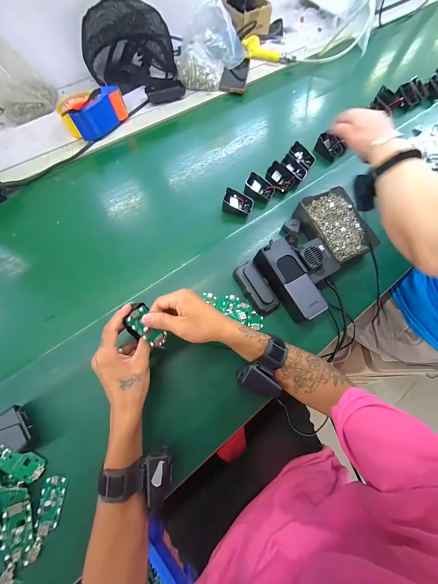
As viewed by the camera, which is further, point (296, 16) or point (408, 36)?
point (408, 36)

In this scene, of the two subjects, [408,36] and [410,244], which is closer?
[410,244]

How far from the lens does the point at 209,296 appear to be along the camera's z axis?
1.363ft

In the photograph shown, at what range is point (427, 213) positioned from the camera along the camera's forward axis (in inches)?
11.92

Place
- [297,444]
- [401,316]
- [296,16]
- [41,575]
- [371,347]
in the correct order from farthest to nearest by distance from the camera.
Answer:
[296,16] > [371,347] > [401,316] > [297,444] > [41,575]

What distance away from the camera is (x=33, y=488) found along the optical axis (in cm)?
30.6

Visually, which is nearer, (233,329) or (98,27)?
(233,329)

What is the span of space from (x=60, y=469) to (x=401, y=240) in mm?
625

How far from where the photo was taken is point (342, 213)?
1.535ft

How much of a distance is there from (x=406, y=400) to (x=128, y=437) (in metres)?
1.370

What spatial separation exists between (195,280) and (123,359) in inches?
7.91

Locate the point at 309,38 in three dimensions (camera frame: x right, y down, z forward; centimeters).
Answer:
(32.9, -91.9, 77.4)

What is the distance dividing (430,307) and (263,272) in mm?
388

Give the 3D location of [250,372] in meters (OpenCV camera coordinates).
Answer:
(0.046, 0.117, 0.309)

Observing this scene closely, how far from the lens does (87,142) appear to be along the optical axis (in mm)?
548

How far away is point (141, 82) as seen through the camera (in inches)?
25.30

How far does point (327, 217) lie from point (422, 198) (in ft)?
0.575

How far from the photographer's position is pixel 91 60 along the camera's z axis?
1.873 feet

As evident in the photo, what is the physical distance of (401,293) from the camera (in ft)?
1.706

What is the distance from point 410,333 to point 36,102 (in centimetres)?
111.6

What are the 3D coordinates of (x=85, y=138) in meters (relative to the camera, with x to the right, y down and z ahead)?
(-0.338, -0.389, 0.539)

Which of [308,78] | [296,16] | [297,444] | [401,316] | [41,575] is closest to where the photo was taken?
[41,575]

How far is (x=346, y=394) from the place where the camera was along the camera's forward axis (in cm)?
31.6
